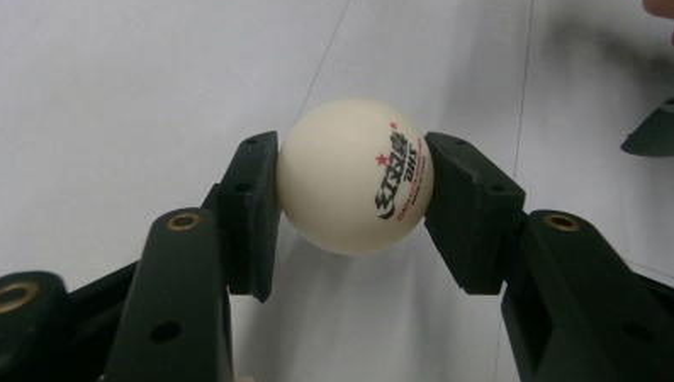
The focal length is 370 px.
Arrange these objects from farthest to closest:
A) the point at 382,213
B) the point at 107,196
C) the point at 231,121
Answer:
the point at 231,121 > the point at 107,196 > the point at 382,213

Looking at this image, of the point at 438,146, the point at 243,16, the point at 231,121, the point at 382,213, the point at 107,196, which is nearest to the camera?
the point at 382,213

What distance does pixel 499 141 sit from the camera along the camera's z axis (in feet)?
0.529

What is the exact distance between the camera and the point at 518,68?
183 mm

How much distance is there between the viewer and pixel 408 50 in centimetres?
17.5

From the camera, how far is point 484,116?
0.544 feet

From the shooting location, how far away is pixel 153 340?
0.160ft

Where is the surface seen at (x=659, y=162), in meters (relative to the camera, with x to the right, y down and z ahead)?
(0.148, -0.013, 0.172)

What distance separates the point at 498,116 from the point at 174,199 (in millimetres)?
140

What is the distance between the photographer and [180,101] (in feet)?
0.461

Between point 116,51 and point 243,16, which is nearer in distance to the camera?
point 116,51

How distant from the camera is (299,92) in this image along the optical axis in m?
0.153

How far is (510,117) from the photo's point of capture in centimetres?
16.8

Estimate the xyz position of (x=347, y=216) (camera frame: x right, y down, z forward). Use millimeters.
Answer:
(2, 5, 72)

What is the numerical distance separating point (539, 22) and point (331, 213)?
0.634ft

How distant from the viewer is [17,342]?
1.87 inches

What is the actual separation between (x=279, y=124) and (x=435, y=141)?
6.8 centimetres

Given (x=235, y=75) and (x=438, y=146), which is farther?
(x=235, y=75)

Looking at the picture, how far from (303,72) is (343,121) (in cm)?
9.2

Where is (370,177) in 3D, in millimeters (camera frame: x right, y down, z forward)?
(6, -3, 70)

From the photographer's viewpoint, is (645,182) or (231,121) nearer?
(231,121)

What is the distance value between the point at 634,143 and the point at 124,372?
125 millimetres

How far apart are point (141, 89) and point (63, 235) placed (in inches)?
2.38
